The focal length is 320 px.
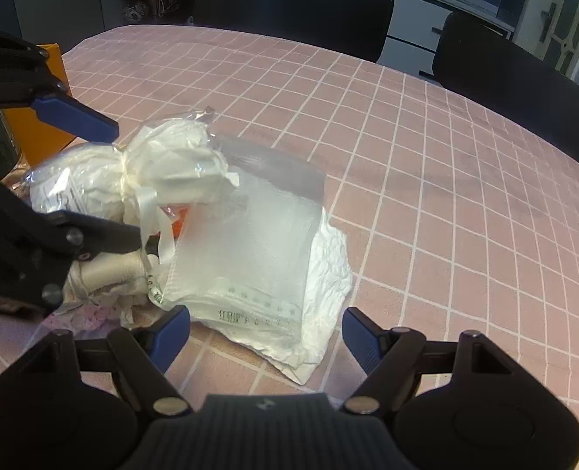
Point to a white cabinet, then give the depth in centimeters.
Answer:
(425, 24), 137.8 centimeters

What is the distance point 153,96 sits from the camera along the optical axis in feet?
1.188

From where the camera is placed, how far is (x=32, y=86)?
0.115 m

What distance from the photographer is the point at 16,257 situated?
8.0 cm

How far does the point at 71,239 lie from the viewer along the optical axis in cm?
10.4

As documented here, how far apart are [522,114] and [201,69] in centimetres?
57.1

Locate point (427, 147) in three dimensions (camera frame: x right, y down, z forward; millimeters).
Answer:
(162, -102, 347)

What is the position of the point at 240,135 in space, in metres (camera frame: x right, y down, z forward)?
(-0.049, -0.102, 0.319)

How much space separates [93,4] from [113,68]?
2.322 meters

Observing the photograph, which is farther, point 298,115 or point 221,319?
point 298,115

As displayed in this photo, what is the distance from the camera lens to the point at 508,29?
1.188m

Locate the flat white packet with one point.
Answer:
[255,255]

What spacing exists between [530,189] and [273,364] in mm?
382

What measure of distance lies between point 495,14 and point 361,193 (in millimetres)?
2259

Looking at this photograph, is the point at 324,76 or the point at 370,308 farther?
the point at 324,76

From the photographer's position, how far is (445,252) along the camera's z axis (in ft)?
0.841

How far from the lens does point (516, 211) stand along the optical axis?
0.304 m

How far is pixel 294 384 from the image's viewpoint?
18.1 centimetres

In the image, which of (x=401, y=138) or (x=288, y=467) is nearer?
(x=288, y=467)
